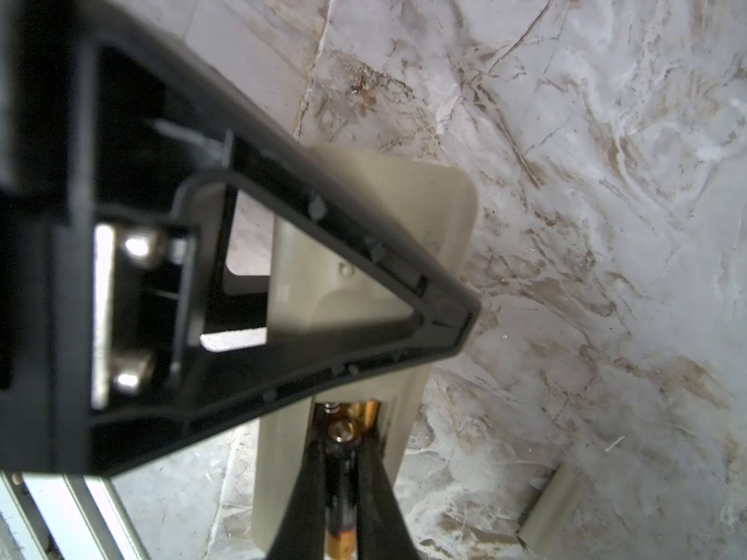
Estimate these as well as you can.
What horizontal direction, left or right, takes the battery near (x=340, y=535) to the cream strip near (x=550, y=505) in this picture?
right
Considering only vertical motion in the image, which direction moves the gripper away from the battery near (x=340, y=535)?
up
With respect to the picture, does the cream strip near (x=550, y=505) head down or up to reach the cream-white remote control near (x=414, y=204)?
up
